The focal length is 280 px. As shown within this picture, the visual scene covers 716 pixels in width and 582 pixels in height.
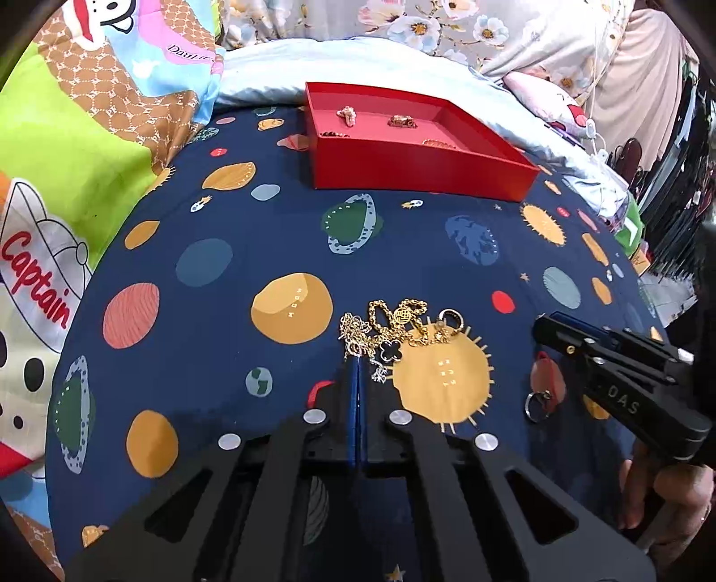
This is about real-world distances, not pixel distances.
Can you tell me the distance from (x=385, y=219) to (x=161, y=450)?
0.695ft

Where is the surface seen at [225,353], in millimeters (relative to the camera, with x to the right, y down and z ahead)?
(-68, 32, 128)

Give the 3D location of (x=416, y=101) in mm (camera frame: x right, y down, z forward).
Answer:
(94, -306, 363)

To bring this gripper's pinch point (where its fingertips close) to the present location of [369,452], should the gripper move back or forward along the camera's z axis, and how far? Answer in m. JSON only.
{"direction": "back", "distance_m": 0.064}

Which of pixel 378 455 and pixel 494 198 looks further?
pixel 494 198

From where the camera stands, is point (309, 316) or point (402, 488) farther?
point (309, 316)

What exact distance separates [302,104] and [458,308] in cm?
39.1

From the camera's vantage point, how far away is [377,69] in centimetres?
51.1

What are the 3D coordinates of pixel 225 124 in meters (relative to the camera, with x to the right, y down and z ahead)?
(-0.189, -0.236, 0.305)

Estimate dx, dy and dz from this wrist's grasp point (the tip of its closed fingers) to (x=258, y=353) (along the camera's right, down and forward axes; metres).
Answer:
(-0.051, -0.003, 0.001)

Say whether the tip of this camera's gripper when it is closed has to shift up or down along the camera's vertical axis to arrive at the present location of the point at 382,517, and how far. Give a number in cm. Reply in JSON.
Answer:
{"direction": "down", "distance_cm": 6.7}

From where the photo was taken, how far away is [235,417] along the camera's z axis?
0.360ft

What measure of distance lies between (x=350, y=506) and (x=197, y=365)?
10.1cm

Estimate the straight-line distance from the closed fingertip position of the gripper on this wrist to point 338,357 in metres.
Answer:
0.012

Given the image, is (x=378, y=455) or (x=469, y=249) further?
(x=469, y=249)

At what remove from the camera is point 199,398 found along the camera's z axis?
0.364 ft

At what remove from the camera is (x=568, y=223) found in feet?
0.925

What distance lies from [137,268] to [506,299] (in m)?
0.268

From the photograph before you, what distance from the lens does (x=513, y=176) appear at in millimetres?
238

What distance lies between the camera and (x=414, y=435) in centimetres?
6.8

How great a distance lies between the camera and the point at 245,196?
8.02 inches

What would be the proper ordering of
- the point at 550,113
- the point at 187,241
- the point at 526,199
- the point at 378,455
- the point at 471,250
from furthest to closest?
the point at 550,113, the point at 526,199, the point at 471,250, the point at 187,241, the point at 378,455

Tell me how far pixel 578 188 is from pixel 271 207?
706 millimetres

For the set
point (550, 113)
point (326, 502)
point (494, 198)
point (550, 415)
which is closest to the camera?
point (326, 502)

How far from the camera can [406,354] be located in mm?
145

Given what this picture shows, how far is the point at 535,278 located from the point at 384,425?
0.199 m

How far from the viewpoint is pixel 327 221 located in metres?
0.197
